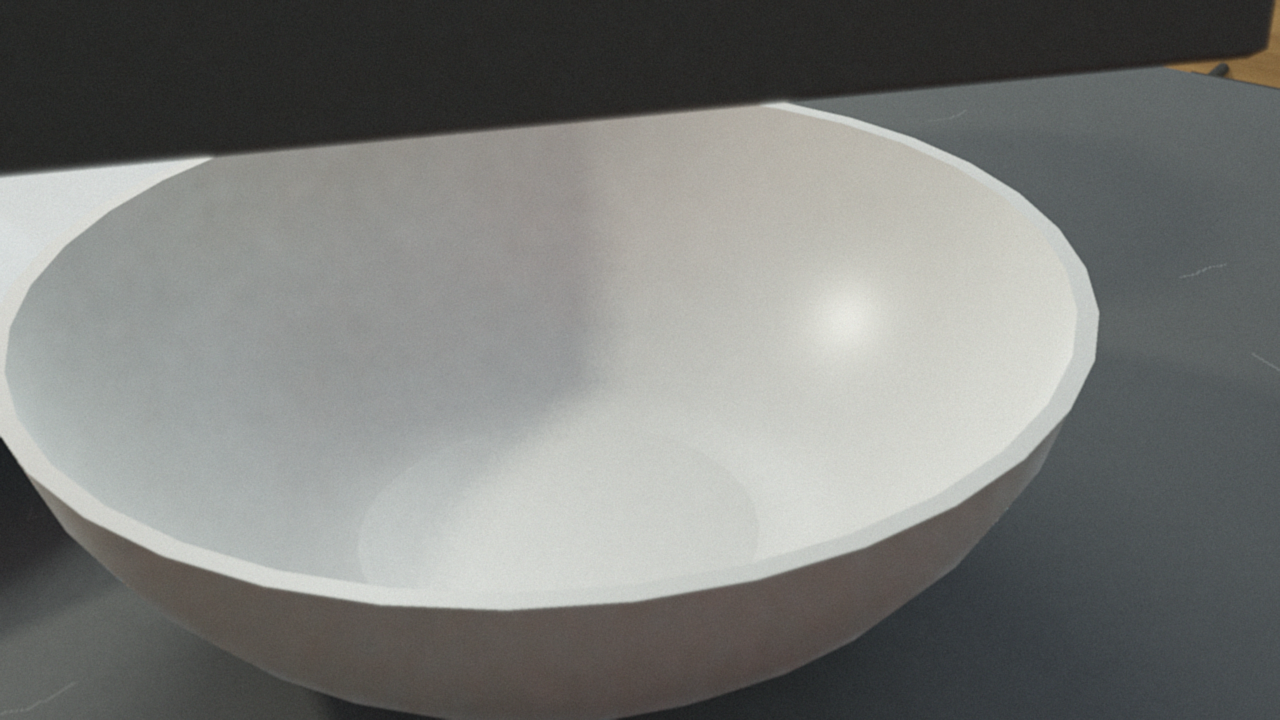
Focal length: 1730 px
<question>From the camera's viewpoint, is the point at column 830, row 102 closer in than the bowl seen at column 546, row 400?</question>
<answer>No.</answer>
<question>Tell me the distance between the camera and the point at column 191, row 539. (in mm) Leave out the unit.</question>
<answer>261</answer>
<question>Which object, the point at column 317, row 172 or the point at column 113, row 62, has more distance to the camera?</question>
<answer>point at column 317, row 172</answer>
<question>Camera distance of the point at column 116, row 190? (in mm) Leave out the unit.</question>
<answer>385</answer>
<question>From where this photo was taken, how far away is the point at column 1202, row 409? (in mm) Leave out the unit.</question>
<answer>317</answer>
<question>Depth reading at the point at column 726, row 513? (in mm) Leave out the unit.</question>
<answer>284</answer>
<question>Next, the distance between the bowl seen at column 546, row 400 and the point at column 116, row 190. (in mm) Leave out the unit.</question>
<answer>130</answer>
